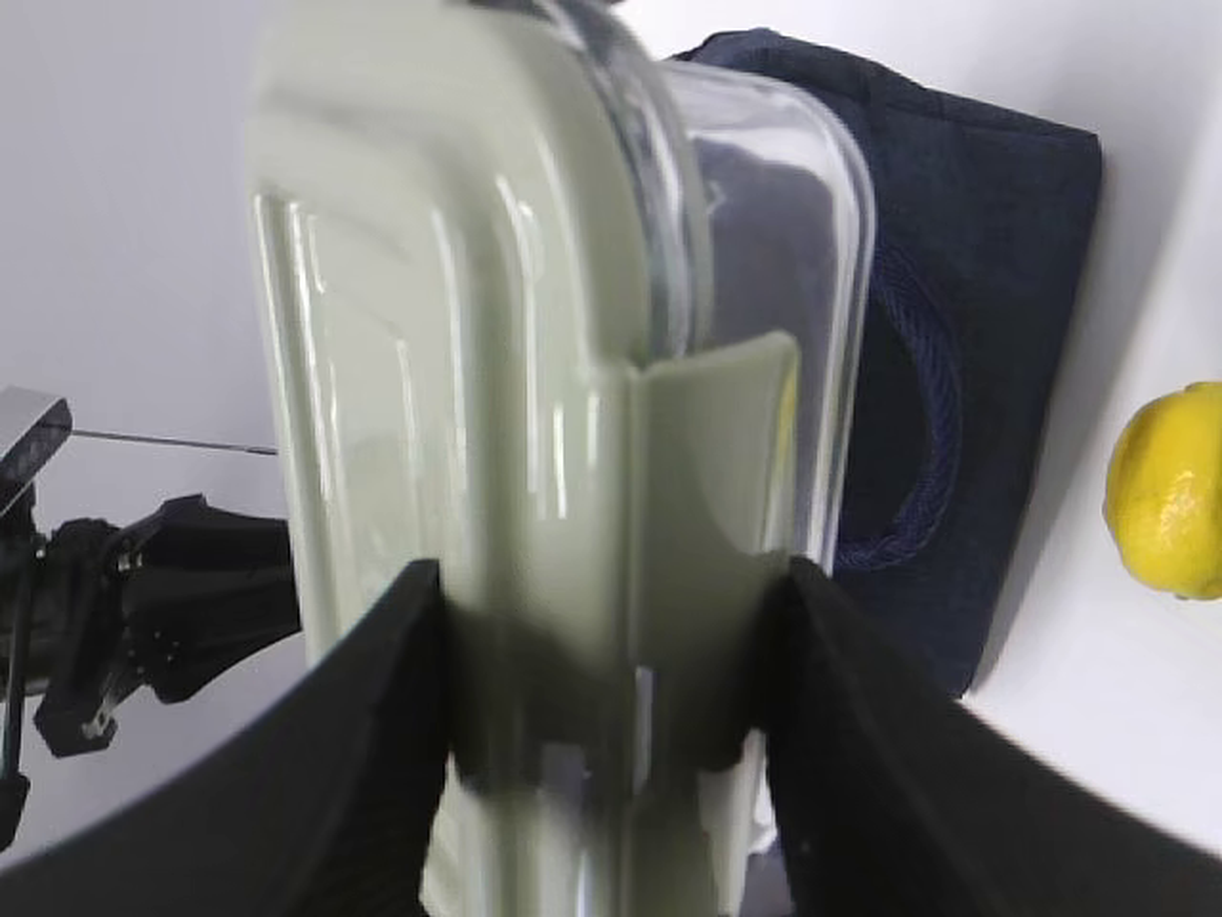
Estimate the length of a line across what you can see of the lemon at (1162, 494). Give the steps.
Actual span ≈ 6.2 cm
Opposite edges: (1162, 398), (1162, 591)
Span in the image = 591 − 398 = 193 px
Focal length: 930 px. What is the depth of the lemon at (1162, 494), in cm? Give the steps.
Distance = focal length × actual span ÷ span in the image = 930 × 6.2 ÷ 193 = 29.9 cm
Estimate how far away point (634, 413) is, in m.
0.085
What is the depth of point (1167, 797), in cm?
31.8
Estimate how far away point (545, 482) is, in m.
0.092
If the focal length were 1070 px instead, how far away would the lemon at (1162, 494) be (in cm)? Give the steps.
Distance = focal length × actual span ÷ span in the image = 1070 × 6.2 ÷ 193 = 34.4 cm
